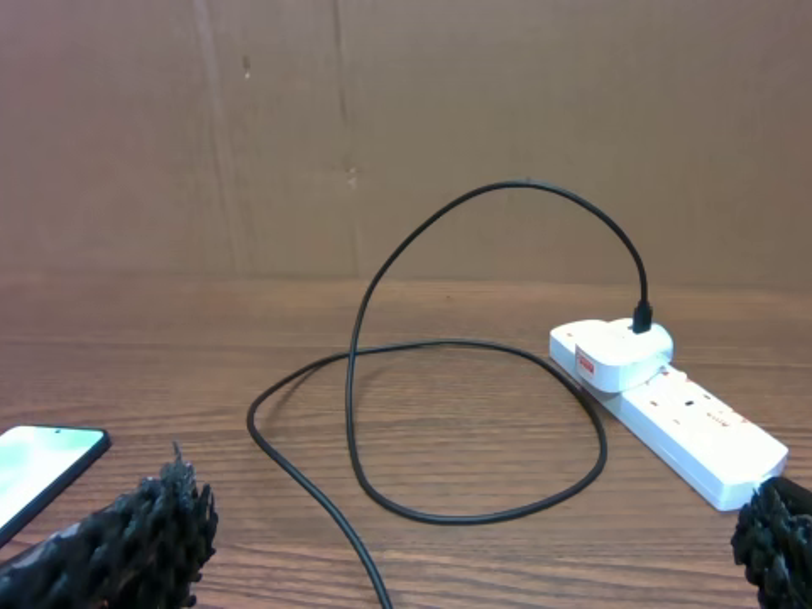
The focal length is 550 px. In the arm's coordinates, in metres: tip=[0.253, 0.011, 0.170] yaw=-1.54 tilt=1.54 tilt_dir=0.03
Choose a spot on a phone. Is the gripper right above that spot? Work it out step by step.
Phone: pixel (10, 479)
Spot straight below the gripper: below the image
Gap right in the image ≈ -0.295 m
Gap up in the image ≈ 0.180 m
Image right, in the arm's axes = (cos(yaw), sin(yaw)) = (cos(-1.54), sin(-1.54)) = (0.031, -1.000)
Image up, in the arm's axes = (-sin(yaw), cos(yaw)) = (1.000, 0.031)
Move = gap right × image right + gap up × image up = -0.295 × (0.031, -1.000) + 0.180 × (1.000, 0.031) = (0.171, 0.301) m
Goal = tip + move = (0.253, 0.011) + (0.171, 0.301) = (0.424, 0.312) m
Distance to move = √(0.171² + 0.301²) = 0.346 m
Lined up (within 0.02 m)? 0.346 ≥ 0.02, so no
